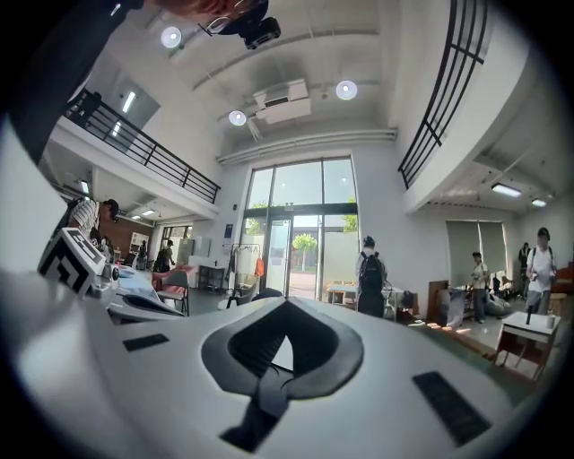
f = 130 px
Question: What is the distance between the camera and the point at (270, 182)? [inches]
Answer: The point at (270, 182) sits about 179.4 inches away.

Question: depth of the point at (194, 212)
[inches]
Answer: Estimated at 160.4 inches.

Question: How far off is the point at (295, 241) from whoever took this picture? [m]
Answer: The depth is 3.844 meters.

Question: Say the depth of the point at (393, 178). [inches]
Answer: It's about 121.1 inches away.

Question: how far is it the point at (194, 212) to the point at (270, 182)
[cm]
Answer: I'd say 284.9 centimeters.

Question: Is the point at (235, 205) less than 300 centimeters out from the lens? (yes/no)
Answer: No

